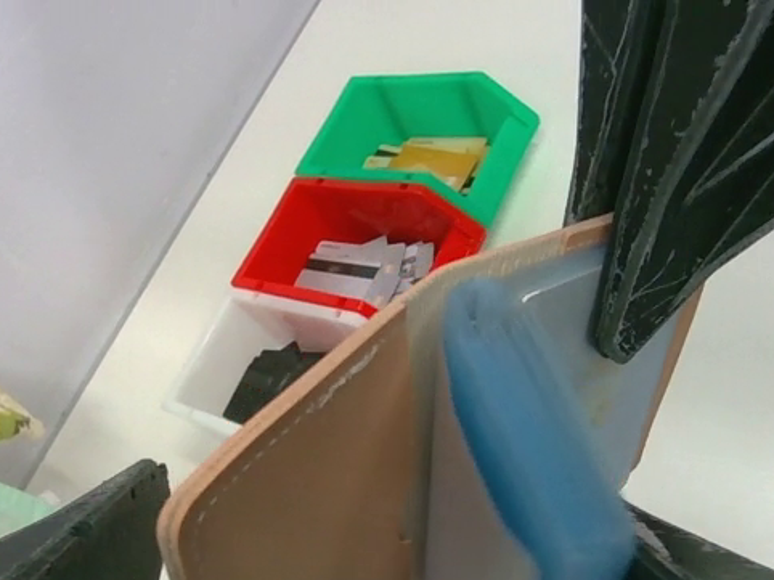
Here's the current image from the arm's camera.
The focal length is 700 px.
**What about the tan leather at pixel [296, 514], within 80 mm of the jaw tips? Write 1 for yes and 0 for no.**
1

